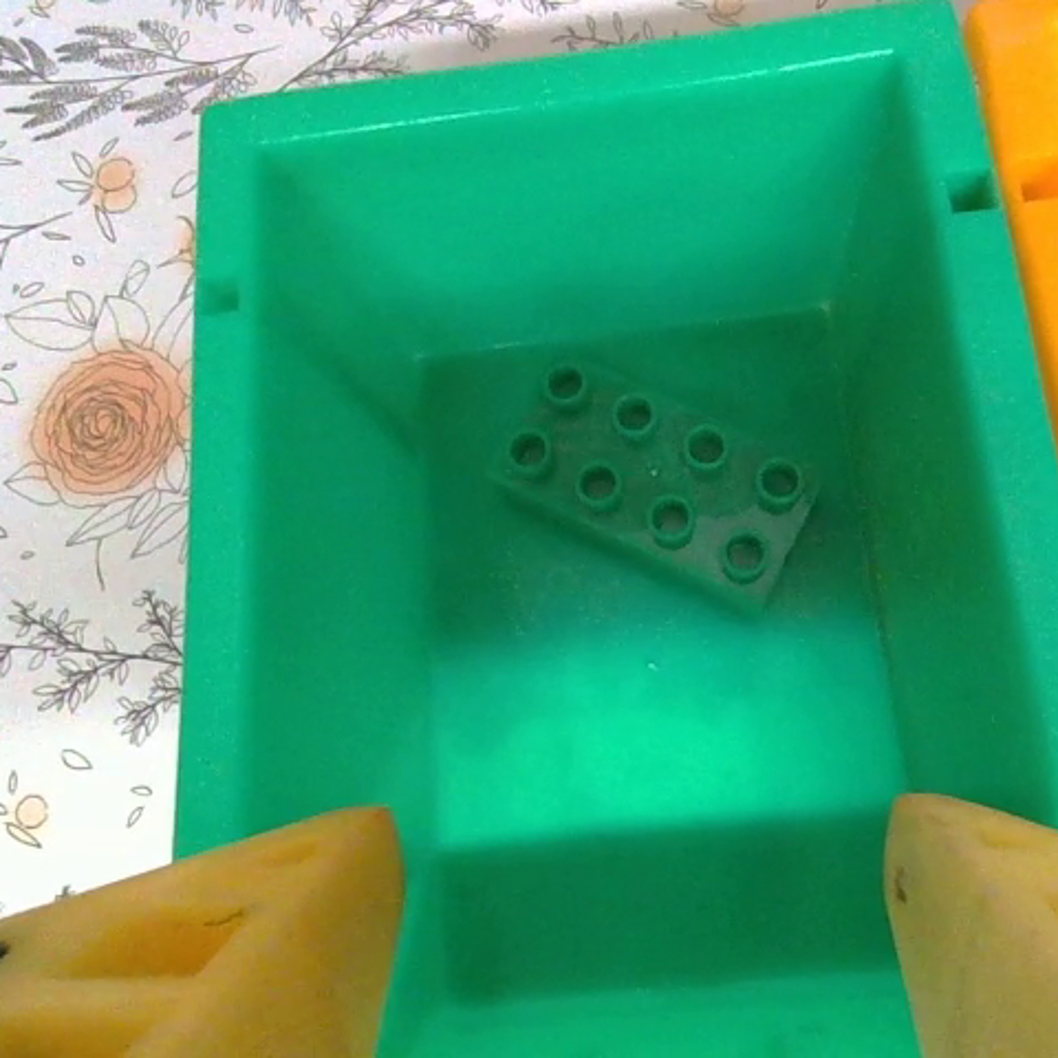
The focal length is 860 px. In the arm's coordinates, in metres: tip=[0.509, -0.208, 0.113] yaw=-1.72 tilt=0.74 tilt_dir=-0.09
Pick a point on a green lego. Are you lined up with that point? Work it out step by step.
Green lego: pixel (653, 472)
Going straight down, the gripper lands at: (665, 817)
Error right in the image ≈ 0.000 m
Error up in the image ≈ 0.069 m
Image right, in the arm's axes = (cos(yaw), sin(yaw)) = (cos(-1.72), sin(-1.72)) = (-0.149, -0.989)
Image up, in the arm's axes = (-sin(yaw), cos(yaw)) = (0.989, -0.149)
Move = error right × image right + error up × image up = 0.000 × (-0.149, -0.989) + 0.069 × (0.989, -0.149) = (0.068, -0.010) m
Target = tip + move = (0.509, -0.208) + (0.068, -0.010) = (0.577, -0.218) m
Length of the move = √(0.068² + (-0.010)²) = 0.069 m
Lined up (within 0.02 m)? 0.069 ≥ 0.02, so no
